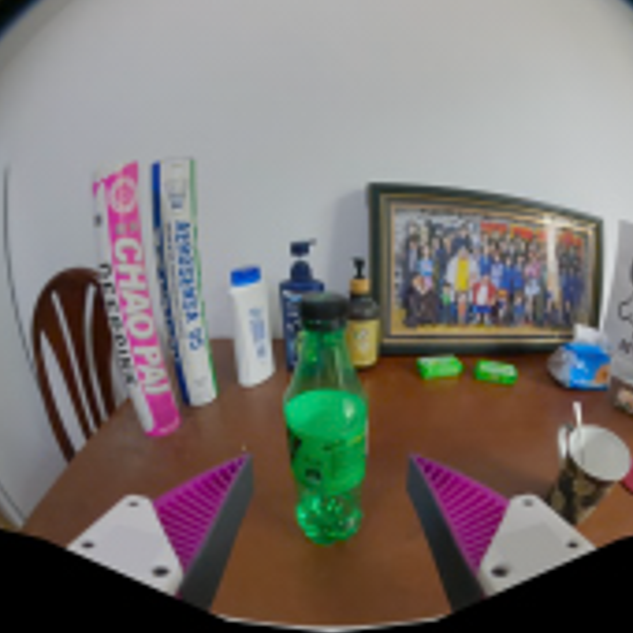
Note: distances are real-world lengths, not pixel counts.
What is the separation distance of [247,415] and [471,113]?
0.77 meters

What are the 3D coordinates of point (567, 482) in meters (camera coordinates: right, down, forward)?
(0.267, 0.172, 0.231)

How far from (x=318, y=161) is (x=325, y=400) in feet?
1.89

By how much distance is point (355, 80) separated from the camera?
22.43 inches

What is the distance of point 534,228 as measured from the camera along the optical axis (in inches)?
23.64

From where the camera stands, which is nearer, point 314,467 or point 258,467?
point 314,467

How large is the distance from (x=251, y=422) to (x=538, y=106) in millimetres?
945

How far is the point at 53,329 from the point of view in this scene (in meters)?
0.61

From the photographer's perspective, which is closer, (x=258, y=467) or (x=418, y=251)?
(x=258, y=467)

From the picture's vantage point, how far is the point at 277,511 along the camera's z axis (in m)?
0.32

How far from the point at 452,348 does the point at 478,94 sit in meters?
0.60

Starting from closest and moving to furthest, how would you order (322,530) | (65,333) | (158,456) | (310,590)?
(310,590), (322,530), (158,456), (65,333)

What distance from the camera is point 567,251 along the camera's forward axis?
596 millimetres

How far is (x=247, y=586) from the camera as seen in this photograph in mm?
222

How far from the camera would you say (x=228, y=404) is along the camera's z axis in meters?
0.52

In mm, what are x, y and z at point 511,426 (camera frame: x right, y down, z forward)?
(304, 168, 421)

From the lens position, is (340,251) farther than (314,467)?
Yes

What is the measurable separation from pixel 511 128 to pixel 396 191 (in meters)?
0.36

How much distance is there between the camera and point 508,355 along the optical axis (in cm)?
64.1

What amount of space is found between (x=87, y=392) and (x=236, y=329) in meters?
0.51

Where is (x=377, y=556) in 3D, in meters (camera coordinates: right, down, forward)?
(0.058, 0.236, 0.253)

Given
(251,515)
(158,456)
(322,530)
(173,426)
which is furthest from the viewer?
(173,426)

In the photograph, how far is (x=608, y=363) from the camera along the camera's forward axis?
1.490 feet
